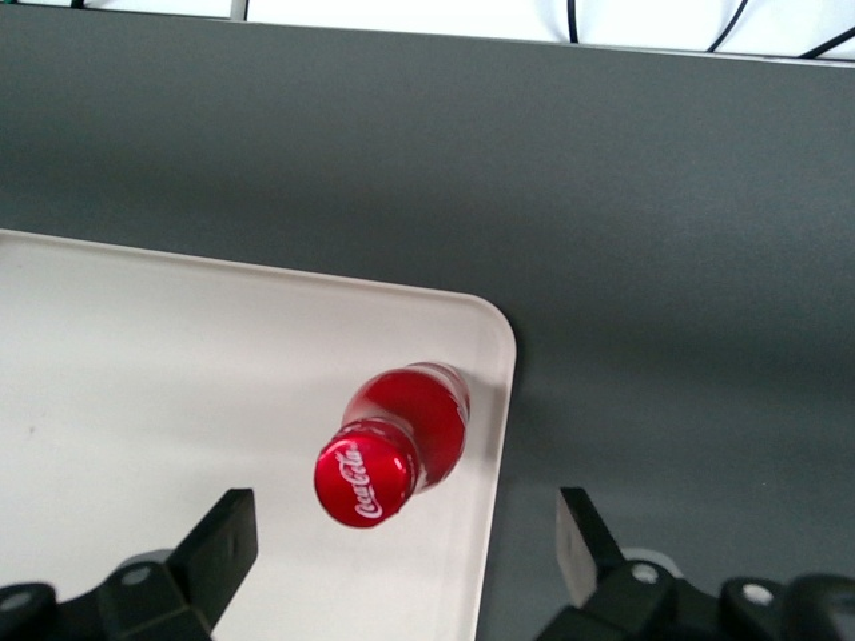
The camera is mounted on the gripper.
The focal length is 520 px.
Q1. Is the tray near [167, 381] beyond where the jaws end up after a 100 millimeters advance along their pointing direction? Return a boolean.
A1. True

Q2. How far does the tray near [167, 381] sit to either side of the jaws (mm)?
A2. Around 165 millimeters to the left.

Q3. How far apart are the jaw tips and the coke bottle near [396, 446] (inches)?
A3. Estimated at 0.8 inches.

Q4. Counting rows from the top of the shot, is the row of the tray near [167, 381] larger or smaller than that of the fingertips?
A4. The row number is smaller for the tray near [167, 381].

